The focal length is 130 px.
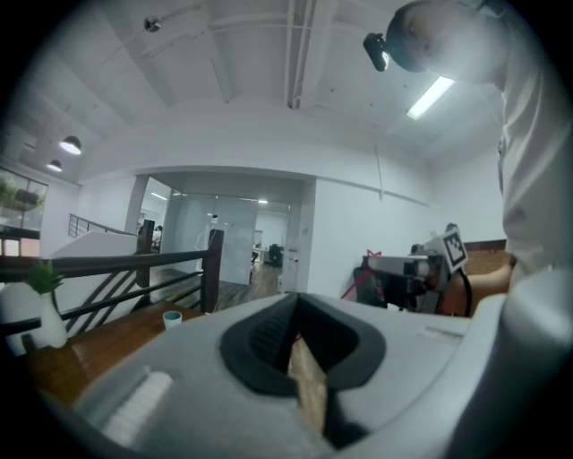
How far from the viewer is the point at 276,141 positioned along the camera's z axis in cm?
189.2

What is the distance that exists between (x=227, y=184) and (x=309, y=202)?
2.824 m

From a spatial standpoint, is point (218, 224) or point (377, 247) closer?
point (377, 247)

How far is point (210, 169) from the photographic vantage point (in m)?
1.887

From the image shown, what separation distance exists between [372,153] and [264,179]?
2.977 meters

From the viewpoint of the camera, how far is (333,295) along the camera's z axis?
1.763 m

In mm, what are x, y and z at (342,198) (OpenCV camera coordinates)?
(758, -431, 1932)

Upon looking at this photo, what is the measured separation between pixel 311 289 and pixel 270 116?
2836 mm

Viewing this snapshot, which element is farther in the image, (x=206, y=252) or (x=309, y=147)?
(x=309, y=147)

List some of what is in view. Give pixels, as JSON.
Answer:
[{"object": "cup", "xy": [170, 316]}]

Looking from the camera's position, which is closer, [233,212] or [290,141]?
[290,141]

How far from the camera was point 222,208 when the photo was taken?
386.9 cm

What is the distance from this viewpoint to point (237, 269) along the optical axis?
146.36 inches

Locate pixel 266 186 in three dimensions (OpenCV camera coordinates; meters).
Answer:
(-0.773, -1.249, 3.942)

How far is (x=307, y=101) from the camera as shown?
1769mm

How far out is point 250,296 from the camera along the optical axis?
2.866m

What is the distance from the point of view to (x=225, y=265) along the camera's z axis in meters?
3.686

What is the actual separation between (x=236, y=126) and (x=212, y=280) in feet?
8.011
